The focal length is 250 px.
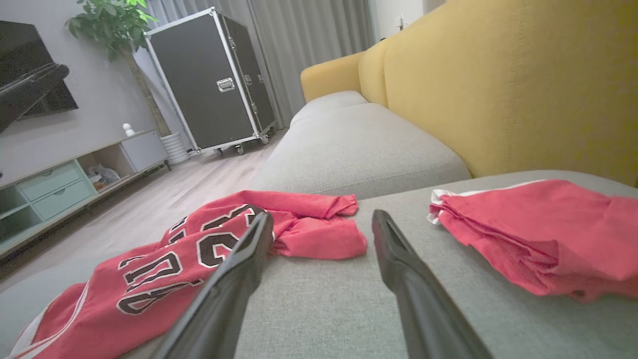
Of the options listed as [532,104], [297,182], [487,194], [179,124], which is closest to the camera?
[487,194]

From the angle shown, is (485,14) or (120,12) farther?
(120,12)

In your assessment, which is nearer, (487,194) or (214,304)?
(214,304)

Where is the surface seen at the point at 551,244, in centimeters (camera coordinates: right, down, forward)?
(15.7, 3.0, 16.1)

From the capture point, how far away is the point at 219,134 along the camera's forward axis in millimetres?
2530

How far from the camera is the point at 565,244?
0.171 meters

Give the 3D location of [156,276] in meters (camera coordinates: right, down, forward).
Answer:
(-0.154, 0.073, 0.230)

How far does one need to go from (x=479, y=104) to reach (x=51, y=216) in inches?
95.87

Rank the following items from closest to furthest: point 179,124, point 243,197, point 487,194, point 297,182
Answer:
1. point 487,194
2. point 243,197
3. point 297,182
4. point 179,124

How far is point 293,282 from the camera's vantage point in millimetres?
253

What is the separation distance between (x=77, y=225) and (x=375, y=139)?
243.5cm

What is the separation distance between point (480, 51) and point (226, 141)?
8.138ft

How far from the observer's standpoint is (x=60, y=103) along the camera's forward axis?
1.975m

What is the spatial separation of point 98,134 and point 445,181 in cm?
310.6

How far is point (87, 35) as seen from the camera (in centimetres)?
235.3

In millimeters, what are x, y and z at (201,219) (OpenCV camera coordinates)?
(-142, 23, 295)

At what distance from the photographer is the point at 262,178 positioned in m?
0.669

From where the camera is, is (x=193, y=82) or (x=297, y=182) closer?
(x=297, y=182)

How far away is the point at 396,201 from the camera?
0.369 meters

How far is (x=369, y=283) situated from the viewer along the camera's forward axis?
230 mm

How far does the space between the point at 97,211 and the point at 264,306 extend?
2647 mm

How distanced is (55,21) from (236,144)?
192.9 centimetres

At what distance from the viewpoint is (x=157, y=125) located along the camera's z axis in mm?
3094
